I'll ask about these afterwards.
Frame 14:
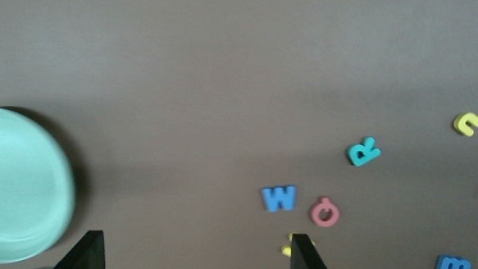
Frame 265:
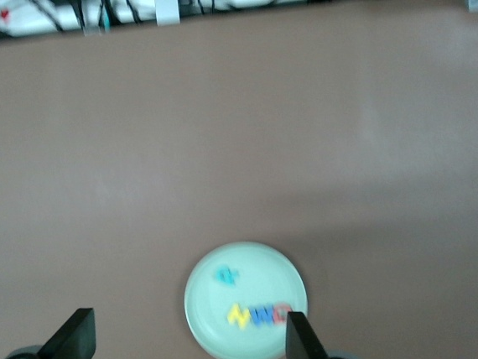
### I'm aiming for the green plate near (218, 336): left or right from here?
The answer is right.

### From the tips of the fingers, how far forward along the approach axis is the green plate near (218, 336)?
37.4 cm.

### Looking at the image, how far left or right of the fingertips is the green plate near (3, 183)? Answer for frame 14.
26.4 cm to the left, roughly.

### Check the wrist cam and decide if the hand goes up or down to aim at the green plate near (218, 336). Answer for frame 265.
Needs to go down.

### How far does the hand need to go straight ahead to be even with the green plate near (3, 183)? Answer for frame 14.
About 23.6 cm, forward only.

